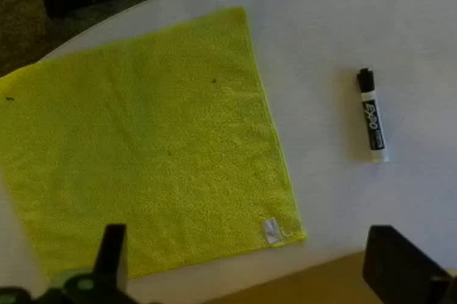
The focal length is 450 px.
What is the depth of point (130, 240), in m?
0.633
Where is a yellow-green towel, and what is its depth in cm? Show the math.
Location: (127, 122)
Endpoints: (10, 191), (271, 122)
Span in pixels = √((271 - 10)² + (191 - 122)²) = 270 px
True span ≈ 36.8 cm
Distance from the camera = focal length · true span / span in pixels = 450 · 36.8 / 270 = 61.3 cm
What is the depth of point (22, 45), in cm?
131.2
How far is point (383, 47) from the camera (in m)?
0.547
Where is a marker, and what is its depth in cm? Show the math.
Location: (365, 77)
Endpoints: (363, 68), (381, 161)
Span in pixels = √((381 - 363)² + (161 - 68)²) = 95 px
True span ≈ 12.4 cm
Distance from the camera = focal length · true span / span in pixels = 450 · 12.4 / 95 = 58.7 cm
